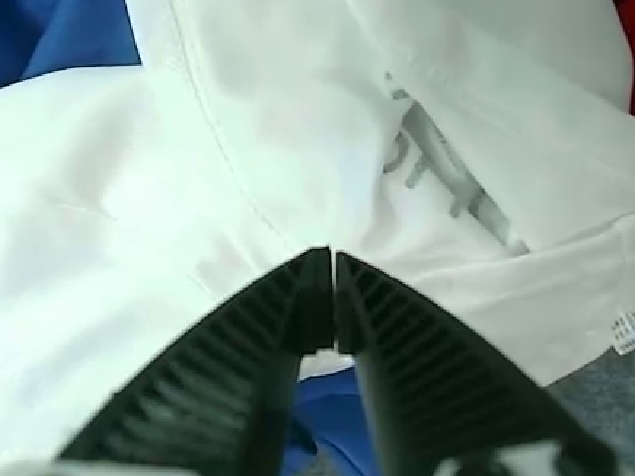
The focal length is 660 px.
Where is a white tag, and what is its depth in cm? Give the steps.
Pixel: (629, 336)
Edge pixels: (617, 316), (634, 350)
Size in the image = sqrt((634 - 617)**2 + (350 - 316)**2) = 38 px
True size ~ 1.1 cm
Depth = focal length * true size / size in the image = 660 * 1.1 / 38 = 19.1 cm
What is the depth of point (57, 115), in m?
0.19
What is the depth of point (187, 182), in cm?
18.6
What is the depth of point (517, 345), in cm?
20.2
